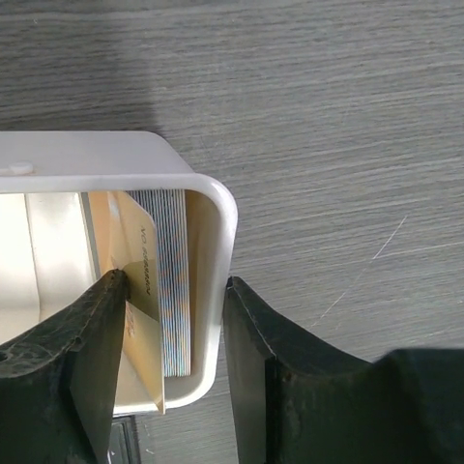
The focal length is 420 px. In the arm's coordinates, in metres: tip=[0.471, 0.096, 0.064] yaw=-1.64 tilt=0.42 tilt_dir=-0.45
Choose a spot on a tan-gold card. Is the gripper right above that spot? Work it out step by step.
Tan-gold card: pixel (121, 219)
Where the gripper would land: (173, 280)
Error right in the picture ≈ -0.016 m
Error up in the picture ≈ 0.021 m
Picture right, in the arm's axes = (cos(yaw), sin(yaw)) = (cos(-1.64), sin(-1.64)) = (-0.069, -0.998)
Picture up, in the arm's axes = (-sin(yaw), cos(yaw)) = (0.998, -0.069)
Move = error right × picture right + error up × picture up = -0.016 × (-0.069, -0.998) + 0.021 × (0.998, -0.069) = (0.022, 0.015) m
Target = tip + move = (0.471, 0.096) + (0.022, 0.015) = (0.493, 0.111) m
Distance to move = √(0.022² + 0.015²) = 0.027 m
Lined up (within 0.02 m)? 0.027 ≥ 0.02, so no
